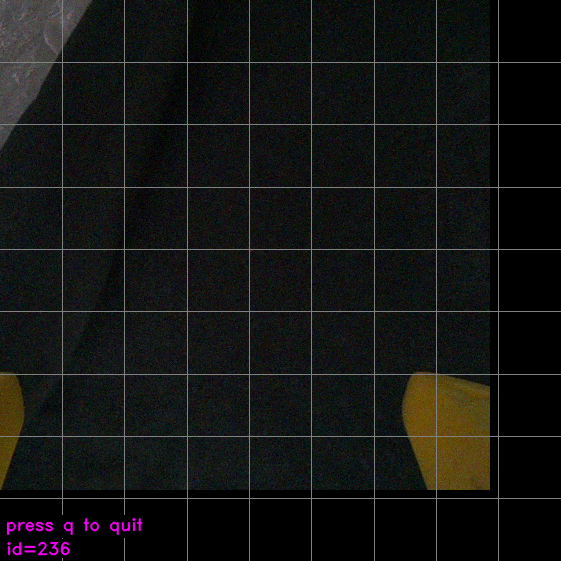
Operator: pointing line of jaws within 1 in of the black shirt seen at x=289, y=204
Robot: no
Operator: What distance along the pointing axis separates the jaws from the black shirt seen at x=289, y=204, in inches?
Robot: around 2.0 in
